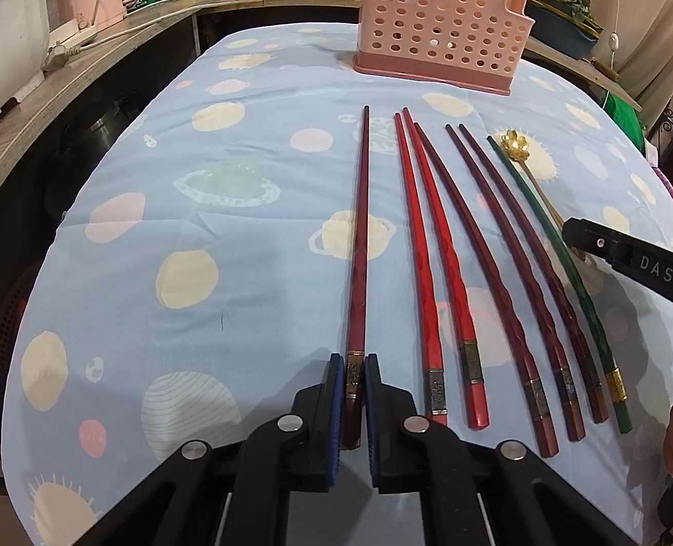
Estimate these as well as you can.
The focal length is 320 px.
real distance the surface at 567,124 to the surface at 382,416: 38.8 cm
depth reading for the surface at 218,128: 21.5 cm
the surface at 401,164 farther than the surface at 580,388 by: 7.7 cm
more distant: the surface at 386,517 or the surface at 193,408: the surface at 193,408
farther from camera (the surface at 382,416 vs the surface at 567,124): the surface at 567,124
